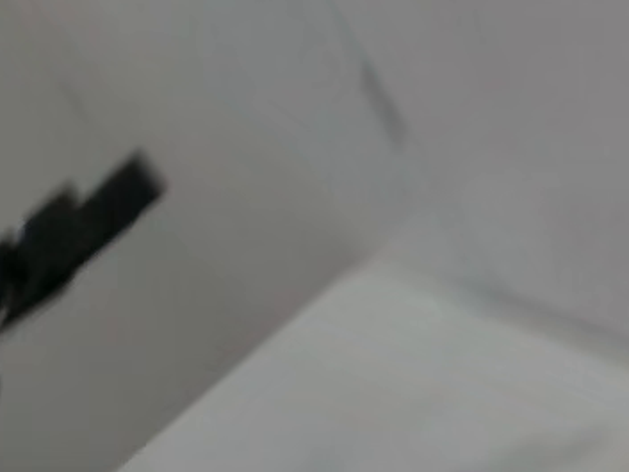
Query: farther from camera: the surface at (385, 230) than the surface at (186, 284)?
A) Yes
B) No
Result: B)
Query: what's the real distance the surface at (385, 230) to the surface at (186, 284)
A) 1179 mm
B) 273 mm
C) 568 mm
Result: C)
Query: Compute the norm of the vector from the surface at (442, 353) to the surface at (604, 0).
A) 459 mm
B) 312 mm
Result: B)
Query: Would you say the surface at (442, 353) lies more than 460 mm from where the camera is?
A) No
B) Yes
Result: B)
